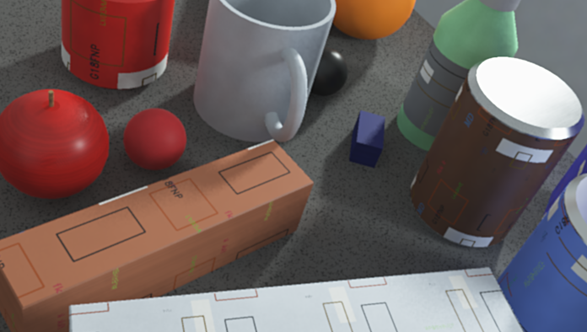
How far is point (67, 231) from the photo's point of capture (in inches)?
13.27

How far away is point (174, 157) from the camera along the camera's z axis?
1.402ft

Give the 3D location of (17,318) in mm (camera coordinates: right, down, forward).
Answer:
(-130, 72, 319)

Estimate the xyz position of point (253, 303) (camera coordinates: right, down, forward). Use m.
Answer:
(-0.018, 0.062, 0.306)

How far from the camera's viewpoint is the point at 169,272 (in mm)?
366

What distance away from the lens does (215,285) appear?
392 millimetres

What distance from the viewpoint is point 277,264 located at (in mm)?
412

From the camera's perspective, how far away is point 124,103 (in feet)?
1.579

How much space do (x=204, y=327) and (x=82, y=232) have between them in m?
0.089

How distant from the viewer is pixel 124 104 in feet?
1.575

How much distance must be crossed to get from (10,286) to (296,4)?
0.282 m

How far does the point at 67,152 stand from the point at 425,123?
0.864 feet

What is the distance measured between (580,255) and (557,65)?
0.702 metres

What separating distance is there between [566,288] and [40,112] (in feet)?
0.967

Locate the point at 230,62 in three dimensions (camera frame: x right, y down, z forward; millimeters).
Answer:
(-41, -68, 442)

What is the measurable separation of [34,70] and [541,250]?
0.359 m

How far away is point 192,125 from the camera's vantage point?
48.1 cm

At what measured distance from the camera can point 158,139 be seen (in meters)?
0.416
